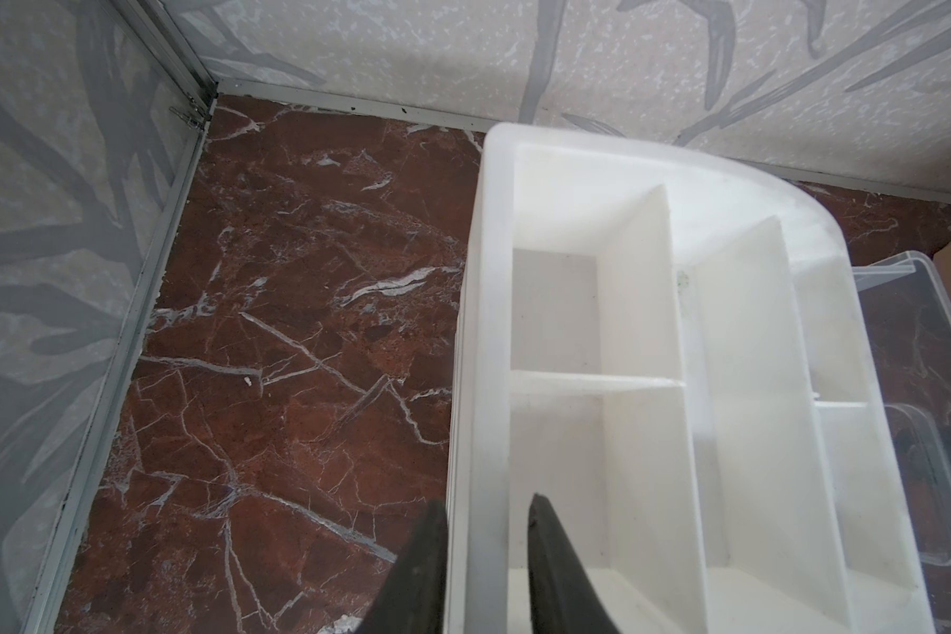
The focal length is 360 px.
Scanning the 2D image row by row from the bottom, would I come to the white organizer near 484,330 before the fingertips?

No.

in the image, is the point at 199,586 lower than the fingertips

Yes.

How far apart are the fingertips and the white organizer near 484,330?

~0.047m.

